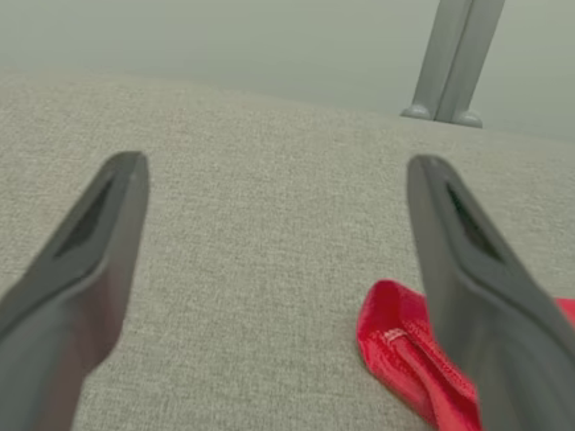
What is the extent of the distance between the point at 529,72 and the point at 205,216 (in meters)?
0.626

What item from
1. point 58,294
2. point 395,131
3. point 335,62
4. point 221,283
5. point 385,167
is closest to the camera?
point 58,294

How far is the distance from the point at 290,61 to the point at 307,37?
3.9cm

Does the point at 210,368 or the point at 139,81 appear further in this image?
the point at 139,81

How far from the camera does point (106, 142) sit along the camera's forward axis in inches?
15.55

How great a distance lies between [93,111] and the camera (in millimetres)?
430

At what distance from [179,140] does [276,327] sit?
167 mm

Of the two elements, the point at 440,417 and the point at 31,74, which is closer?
the point at 440,417

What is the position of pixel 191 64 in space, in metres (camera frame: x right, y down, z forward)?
(-0.125, -0.197, 0.816)

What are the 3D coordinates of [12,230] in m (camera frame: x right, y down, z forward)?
(-0.136, 0.007, 0.314)

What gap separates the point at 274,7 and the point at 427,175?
0.722 metres

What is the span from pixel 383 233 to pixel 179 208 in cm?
11.1

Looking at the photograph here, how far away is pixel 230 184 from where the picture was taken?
0.371 m

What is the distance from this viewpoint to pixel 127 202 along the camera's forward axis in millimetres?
94

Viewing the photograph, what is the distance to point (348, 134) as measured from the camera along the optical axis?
1.487ft

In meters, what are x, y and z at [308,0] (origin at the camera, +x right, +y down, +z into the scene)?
(0.027, -0.265, 0.773)

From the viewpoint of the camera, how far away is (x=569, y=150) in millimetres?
498

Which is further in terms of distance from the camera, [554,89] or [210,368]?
[554,89]

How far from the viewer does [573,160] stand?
480mm

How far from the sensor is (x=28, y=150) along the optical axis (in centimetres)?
37.9

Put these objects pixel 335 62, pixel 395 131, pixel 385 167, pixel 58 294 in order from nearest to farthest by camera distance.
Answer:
pixel 58 294, pixel 385 167, pixel 395 131, pixel 335 62

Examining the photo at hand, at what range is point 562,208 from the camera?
0.408 meters

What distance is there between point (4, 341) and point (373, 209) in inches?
12.25
